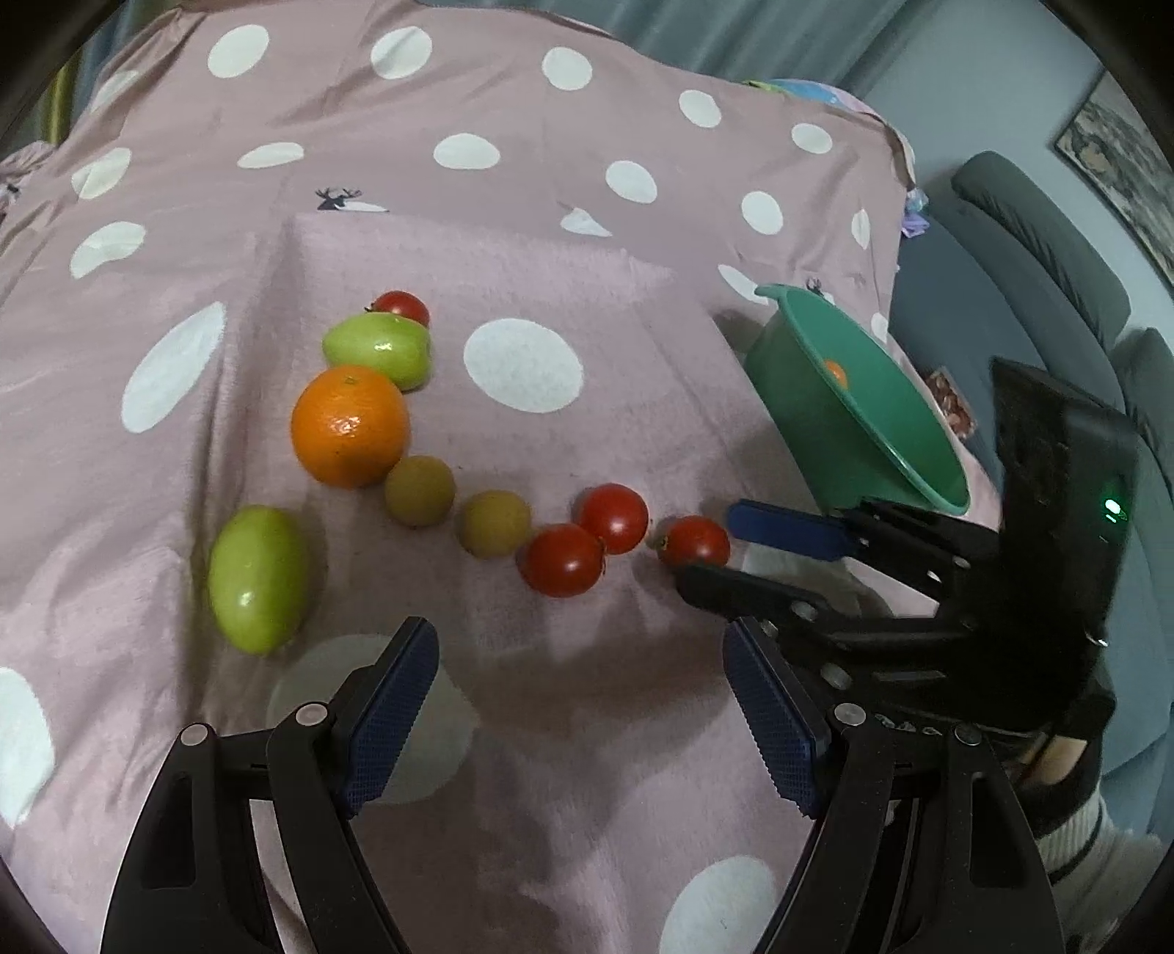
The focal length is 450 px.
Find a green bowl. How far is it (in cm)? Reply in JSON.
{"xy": [866, 439], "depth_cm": 20.3}
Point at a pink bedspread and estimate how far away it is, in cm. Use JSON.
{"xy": [307, 157], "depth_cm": 27.4}
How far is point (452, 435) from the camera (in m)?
0.195
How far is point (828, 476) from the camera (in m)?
0.234
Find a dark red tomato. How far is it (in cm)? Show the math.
Position in the image: (613, 511)
Edges: (590, 491), (640, 541)
Span in the image = √((640 − 590)² + (541 − 491)²) = 71 px
Physical span ≈ 2.9 cm
Depth = focal length × physical span / span in the image = 450 × 2.9 / 71 = 18.4 cm
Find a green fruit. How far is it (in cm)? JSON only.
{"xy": [258, 564], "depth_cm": 10.6}
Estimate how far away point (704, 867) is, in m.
0.127
